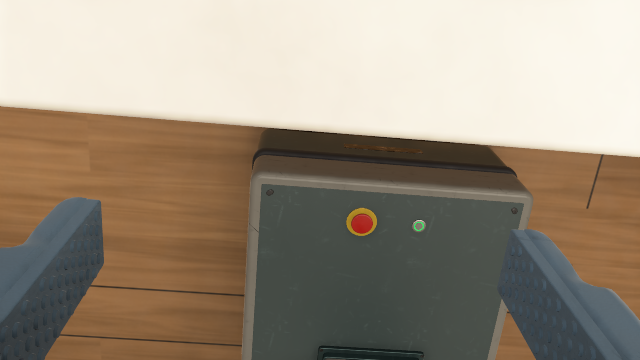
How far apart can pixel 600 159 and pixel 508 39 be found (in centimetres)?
94.9

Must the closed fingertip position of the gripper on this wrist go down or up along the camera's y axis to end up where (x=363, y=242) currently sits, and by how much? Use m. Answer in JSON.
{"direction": "down", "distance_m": 0.080}

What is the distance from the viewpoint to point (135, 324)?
127.9 centimetres

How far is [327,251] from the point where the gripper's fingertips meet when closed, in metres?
0.771

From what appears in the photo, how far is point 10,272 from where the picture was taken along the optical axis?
0.118m

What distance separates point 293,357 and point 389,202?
1.069ft

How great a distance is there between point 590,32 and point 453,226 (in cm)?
61.5

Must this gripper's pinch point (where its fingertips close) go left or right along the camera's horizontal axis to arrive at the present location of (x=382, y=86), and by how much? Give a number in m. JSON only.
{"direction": "right", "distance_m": 0.039}

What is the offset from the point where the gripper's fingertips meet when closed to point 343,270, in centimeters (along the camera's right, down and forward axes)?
(4.1, 12.7, 77.9)

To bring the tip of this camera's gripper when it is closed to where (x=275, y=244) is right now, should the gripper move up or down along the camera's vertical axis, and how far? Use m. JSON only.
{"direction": "down", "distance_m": 0.083}

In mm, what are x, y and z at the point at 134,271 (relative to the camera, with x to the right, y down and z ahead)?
(-389, 192, 1230)

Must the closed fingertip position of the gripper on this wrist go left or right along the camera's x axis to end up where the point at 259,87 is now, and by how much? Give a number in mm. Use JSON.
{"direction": "left", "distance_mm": 31}

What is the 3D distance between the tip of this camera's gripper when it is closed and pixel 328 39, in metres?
0.187

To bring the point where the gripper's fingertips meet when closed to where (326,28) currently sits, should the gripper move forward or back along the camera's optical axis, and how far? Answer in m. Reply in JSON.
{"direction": "forward", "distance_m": 0.158}

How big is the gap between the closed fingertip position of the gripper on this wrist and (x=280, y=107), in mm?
185

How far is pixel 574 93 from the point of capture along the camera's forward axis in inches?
13.31

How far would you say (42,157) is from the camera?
1132 millimetres

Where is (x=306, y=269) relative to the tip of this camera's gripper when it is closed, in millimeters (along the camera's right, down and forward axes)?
(-18, 125, 777)

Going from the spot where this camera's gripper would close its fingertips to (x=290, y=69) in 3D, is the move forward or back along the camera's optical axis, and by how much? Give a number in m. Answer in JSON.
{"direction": "forward", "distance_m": 0.166}

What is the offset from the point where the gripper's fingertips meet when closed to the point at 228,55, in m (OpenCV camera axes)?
(-0.047, -0.087, 0.163)
